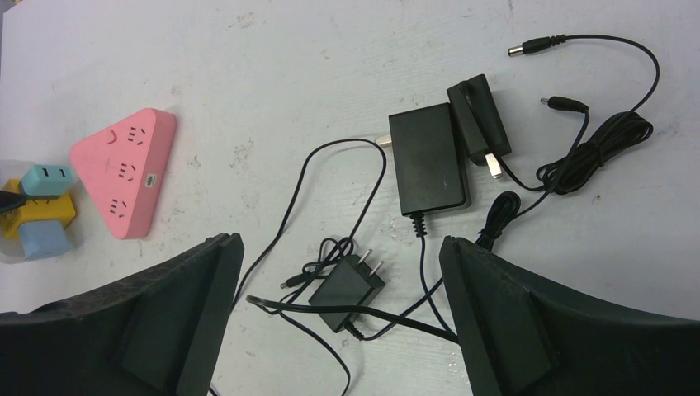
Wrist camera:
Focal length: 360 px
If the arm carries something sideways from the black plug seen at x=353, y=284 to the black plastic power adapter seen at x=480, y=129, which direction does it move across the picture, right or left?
right
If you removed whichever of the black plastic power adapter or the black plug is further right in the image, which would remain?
the black plug
